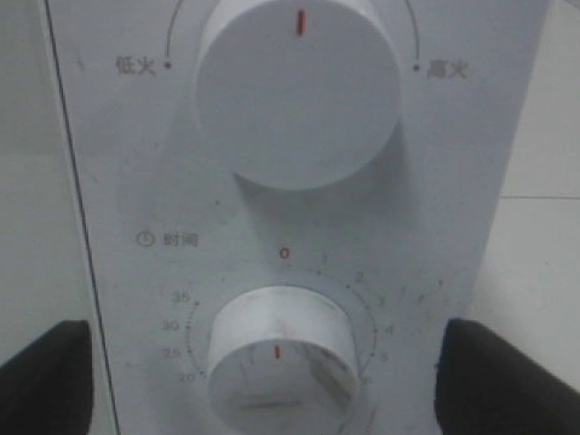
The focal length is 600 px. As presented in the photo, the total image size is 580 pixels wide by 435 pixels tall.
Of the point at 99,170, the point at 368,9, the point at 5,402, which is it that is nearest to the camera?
the point at 5,402

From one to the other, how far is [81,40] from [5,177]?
0.037 m

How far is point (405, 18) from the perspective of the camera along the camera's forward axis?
114mm

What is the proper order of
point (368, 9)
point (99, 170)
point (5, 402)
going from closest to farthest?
point (5, 402), point (368, 9), point (99, 170)

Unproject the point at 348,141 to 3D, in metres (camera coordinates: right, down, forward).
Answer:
(0.010, -0.014, 0.109)

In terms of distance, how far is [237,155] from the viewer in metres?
0.110

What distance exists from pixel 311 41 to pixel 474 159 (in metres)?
0.051

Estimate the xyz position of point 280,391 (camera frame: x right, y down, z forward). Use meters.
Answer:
(-0.002, 0.041, 0.144)

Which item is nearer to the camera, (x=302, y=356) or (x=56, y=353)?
(x=56, y=353)

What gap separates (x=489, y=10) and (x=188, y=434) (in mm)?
137

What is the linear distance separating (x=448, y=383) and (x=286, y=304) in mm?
42

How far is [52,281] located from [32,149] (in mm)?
36

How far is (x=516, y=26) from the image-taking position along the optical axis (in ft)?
0.382

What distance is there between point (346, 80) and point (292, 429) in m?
0.090

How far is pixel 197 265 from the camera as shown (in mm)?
144

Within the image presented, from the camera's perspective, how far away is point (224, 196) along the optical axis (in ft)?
0.440

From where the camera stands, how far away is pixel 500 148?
13.0cm

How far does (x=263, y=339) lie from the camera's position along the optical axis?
5.34 inches

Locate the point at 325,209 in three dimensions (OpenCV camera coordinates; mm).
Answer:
(8, -2, 136)

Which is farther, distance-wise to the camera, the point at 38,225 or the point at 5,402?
the point at 38,225

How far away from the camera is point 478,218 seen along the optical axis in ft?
0.458

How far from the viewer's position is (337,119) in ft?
0.350

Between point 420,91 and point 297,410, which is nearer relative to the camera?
point 420,91
